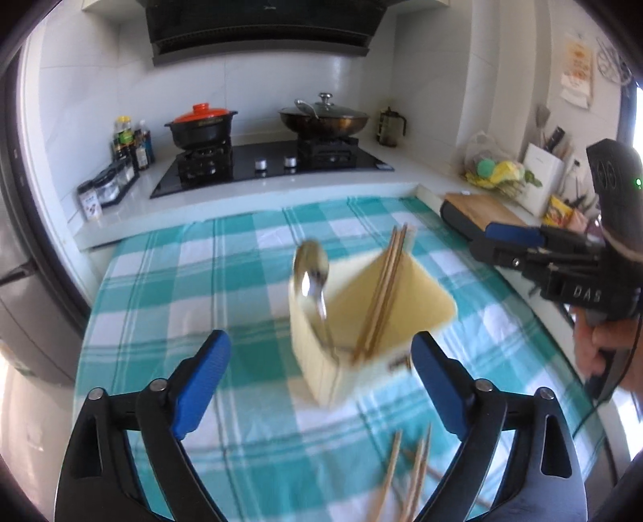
In camera coordinates, the metal spoon at pixel 311,276 has a depth of 25.9 cm.
In camera coordinates, the teal checked tablecloth at pixel 240,261 has a depth of 46.0 cm.
In camera coordinates, point 436,124 has a depth of 78.6 cm.
In camera coordinates, the cream square utensil holder at pixel 321,361 has a depth of 20.6 cm.
In camera coordinates, point 285,221 has a depth of 57.0 cm.
In camera coordinates, point 248,227 has a depth of 54.7 cm.
Measured from the camera, point 459,204 is 56.2 cm away.
